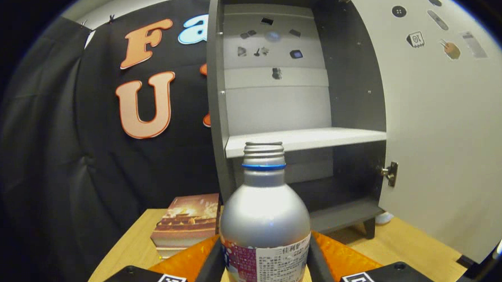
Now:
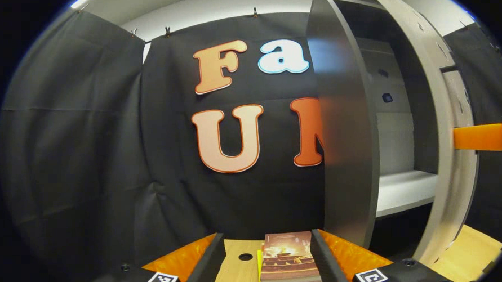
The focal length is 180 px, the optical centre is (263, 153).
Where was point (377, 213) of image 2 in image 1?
[225, 149]
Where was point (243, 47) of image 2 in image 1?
[169, 24]
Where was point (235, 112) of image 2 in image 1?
[151, 80]
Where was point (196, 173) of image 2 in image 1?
[121, 143]
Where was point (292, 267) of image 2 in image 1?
[184, 227]
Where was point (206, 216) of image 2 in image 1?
[133, 186]
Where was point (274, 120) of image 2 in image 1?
[184, 84]
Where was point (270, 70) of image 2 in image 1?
[188, 41]
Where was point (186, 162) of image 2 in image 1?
[113, 133]
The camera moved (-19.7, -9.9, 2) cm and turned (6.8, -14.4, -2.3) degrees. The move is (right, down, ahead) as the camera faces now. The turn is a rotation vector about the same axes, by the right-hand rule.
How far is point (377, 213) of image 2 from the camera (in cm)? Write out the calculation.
Same point in image 1: (225, 149)
Lens distortion: too large to triangulate
Depth ≈ 26.4 cm
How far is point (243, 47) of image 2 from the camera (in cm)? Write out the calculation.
Same point in image 1: (169, 24)
Lens distortion: too large to triangulate
Depth ≈ 79.3 cm
